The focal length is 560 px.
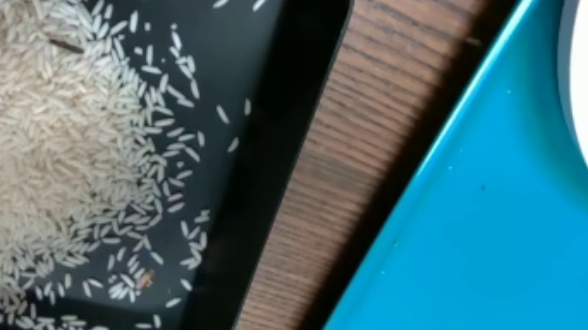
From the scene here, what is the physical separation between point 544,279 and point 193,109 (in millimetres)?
169

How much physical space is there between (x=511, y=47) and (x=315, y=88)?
86 mm

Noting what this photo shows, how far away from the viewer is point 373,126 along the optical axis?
0.215m

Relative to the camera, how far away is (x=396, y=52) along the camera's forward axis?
207 mm

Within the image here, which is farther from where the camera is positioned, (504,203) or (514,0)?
(504,203)

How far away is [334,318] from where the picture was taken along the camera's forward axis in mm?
226

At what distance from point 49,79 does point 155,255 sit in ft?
0.252

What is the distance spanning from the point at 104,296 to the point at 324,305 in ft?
0.299

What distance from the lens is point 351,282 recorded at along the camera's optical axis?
0.220 meters

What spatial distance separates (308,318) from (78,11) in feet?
0.499

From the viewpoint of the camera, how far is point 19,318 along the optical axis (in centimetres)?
20.7

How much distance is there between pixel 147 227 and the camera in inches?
8.08

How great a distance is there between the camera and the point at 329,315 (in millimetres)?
240

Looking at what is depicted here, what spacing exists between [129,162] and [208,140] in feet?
0.096

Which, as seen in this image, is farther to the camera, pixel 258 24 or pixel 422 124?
pixel 422 124

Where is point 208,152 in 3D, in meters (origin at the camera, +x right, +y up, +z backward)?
(-0.031, 0.005, -0.201)

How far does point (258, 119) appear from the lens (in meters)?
0.198

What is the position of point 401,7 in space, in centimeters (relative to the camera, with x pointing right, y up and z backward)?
(3.6, 5.4, -20.2)

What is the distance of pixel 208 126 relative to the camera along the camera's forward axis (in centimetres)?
19.8

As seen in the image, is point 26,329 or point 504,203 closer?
point 26,329

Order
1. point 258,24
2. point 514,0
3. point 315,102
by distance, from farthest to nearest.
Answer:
point 514,0 → point 258,24 → point 315,102

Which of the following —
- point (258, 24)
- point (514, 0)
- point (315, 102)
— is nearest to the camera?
point (315, 102)

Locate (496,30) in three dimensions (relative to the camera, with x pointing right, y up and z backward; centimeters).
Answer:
(7.1, 4.8, -21.2)
